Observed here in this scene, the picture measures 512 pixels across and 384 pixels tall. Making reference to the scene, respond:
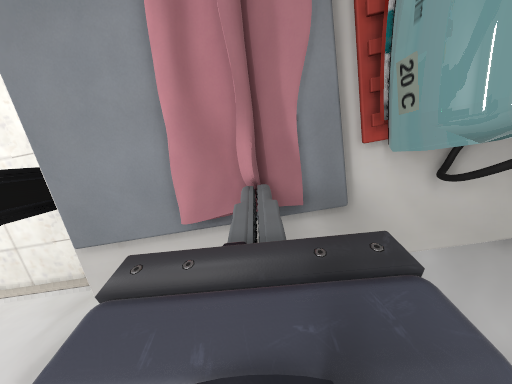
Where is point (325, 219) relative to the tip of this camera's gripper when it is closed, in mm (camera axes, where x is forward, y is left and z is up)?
(36, -76, -27)

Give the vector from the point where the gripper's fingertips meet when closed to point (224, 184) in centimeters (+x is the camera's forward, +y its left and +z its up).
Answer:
(1.3, 3.1, 1.0)

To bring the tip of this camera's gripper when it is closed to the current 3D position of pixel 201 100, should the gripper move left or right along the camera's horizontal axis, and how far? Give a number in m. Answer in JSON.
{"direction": "left", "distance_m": 0.050}

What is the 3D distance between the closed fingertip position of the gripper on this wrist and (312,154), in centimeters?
6.9

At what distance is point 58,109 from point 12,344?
4.091 feet

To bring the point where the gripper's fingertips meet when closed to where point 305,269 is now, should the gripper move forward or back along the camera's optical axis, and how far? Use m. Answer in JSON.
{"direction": "back", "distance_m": 0.101}

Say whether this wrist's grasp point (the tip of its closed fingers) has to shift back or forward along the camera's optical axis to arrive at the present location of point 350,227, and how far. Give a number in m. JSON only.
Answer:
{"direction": "forward", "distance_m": 0.037}

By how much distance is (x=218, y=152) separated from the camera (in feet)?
0.567

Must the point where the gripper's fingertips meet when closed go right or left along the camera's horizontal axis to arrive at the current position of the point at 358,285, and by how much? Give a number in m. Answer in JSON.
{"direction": "right", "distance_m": 0.030}

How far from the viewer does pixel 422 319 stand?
1.77 inches

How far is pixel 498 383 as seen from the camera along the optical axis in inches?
1.39

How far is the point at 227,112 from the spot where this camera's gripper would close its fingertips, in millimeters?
82

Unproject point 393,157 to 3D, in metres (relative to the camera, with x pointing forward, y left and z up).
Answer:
(0.184, -0.139, 0.035)

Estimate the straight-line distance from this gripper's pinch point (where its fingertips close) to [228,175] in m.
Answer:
0.036

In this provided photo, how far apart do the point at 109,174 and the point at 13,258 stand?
1.780m

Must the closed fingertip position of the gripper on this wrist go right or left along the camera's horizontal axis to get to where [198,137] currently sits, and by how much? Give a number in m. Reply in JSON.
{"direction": "left", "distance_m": 0.053}

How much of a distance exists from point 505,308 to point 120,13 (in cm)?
53.4

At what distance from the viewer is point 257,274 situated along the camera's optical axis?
0.206ft

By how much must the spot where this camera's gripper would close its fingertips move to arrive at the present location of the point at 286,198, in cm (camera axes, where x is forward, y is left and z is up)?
(2.1, -3.0, -0.4)

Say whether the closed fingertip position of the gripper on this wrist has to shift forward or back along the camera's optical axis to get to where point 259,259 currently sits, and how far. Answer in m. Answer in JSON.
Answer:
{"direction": "back", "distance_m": 0.095}
